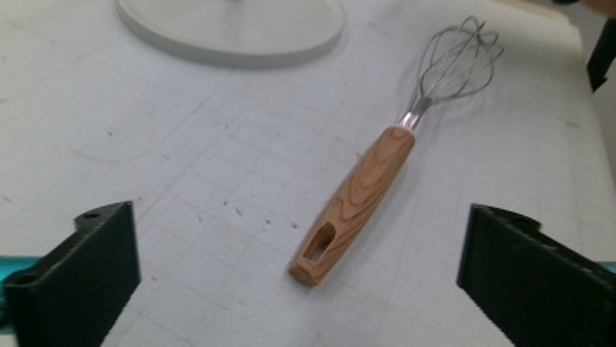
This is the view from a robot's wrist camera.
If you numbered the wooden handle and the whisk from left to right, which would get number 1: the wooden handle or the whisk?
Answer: the wooden handle
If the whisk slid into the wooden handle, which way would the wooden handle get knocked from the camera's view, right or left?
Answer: left
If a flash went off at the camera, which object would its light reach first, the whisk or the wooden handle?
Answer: the wooden handle
